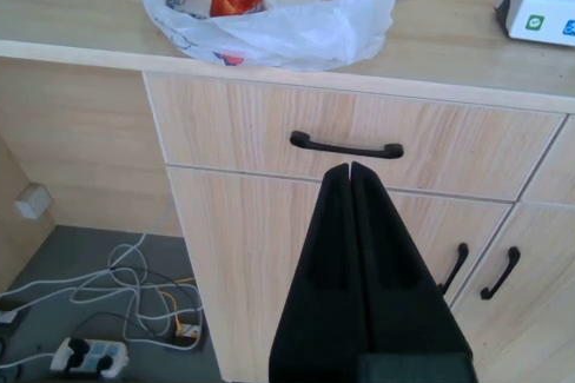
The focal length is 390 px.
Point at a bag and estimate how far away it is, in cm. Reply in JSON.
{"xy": [321, 26], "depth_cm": 32.1}
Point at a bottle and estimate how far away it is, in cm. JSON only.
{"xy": [248, 0], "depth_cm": 39.2}
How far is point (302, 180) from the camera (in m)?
0.49
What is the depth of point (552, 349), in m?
0.75
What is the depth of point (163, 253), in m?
1.29
